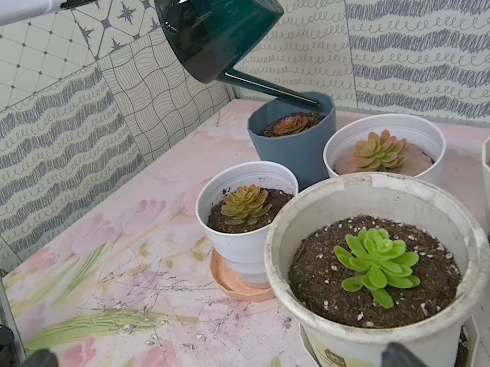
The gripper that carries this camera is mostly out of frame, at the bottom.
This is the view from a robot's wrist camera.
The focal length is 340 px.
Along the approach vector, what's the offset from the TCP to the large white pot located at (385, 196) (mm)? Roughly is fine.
228 mm
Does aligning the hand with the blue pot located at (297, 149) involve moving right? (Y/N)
Y
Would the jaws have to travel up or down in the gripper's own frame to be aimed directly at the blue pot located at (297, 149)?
down
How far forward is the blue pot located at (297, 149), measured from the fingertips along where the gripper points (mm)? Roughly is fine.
390 mm
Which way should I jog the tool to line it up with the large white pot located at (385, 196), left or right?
right
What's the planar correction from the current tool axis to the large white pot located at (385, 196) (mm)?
167 mm to the right, 84 mm down
